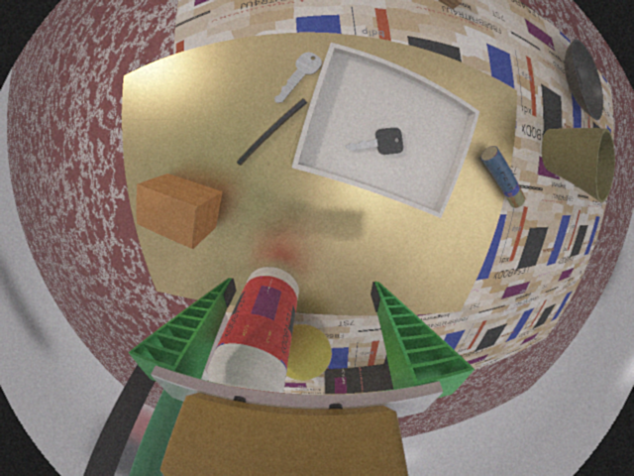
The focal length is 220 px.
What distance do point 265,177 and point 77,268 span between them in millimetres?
2302

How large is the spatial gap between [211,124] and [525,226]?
1.191 feet

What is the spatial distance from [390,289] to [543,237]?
249 millimetres

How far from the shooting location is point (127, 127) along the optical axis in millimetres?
148

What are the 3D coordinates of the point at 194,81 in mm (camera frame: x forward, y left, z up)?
(136, 108, 138)

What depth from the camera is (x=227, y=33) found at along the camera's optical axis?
0.384ft

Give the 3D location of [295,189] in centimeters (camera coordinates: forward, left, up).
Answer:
(17.9, 1.8, 4.0)

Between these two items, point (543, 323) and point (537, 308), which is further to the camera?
point (543, 323)

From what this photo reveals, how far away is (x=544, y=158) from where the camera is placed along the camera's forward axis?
0.140 metres

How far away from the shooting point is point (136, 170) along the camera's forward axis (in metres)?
0.170

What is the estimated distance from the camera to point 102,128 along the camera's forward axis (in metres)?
0.631

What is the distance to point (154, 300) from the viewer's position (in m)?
1.098

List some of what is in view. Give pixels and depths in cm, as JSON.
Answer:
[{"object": "tray", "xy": [377, 104], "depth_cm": 14.3}, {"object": "ball", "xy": [308, 353], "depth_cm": 19.4}, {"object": "battery", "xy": [503, 176], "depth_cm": 14.3}, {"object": "block", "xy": [177, 208], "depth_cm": 14.0}, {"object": "bottle", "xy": [258, 333], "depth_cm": 13.8}, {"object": "key", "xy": [382, 142], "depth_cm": 15.3}]

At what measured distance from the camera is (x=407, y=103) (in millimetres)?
141

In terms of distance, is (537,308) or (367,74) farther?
(537,308)

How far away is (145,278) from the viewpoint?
3.341ft

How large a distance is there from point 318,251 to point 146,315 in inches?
66.67
